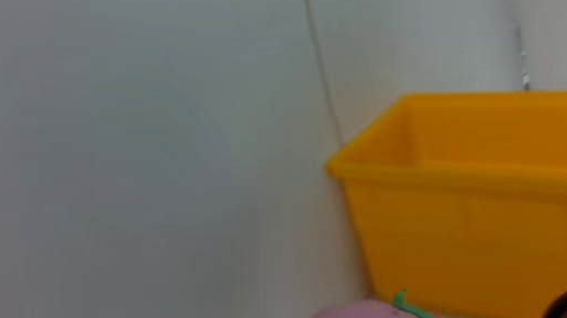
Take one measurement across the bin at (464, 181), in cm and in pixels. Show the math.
Physical span ~ 16.8 cm
Opposite edges: (454, 94), (454, 314)
Span in the image = 314 - 94 = 220 px
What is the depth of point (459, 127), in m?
0.535
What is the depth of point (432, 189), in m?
0.429
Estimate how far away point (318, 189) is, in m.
0.467
